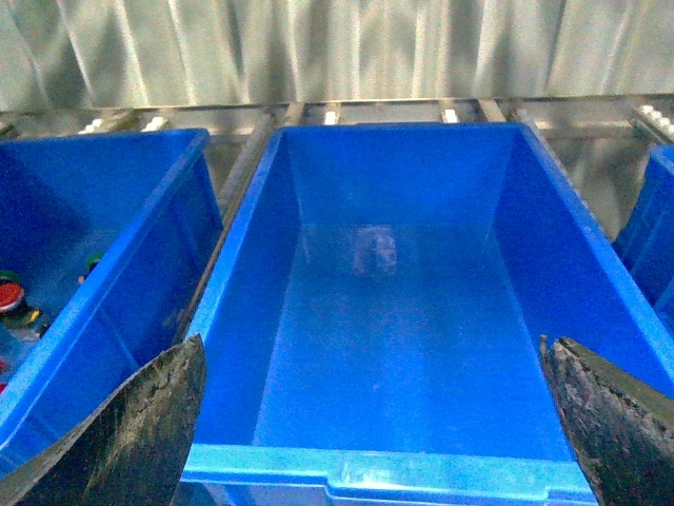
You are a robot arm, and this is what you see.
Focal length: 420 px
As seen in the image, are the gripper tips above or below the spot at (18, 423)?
Above
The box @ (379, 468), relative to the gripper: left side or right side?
Right
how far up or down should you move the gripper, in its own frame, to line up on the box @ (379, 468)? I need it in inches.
Down: 5.7 in
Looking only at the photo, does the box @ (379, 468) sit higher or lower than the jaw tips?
Lower
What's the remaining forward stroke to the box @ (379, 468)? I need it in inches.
About 2.5 in
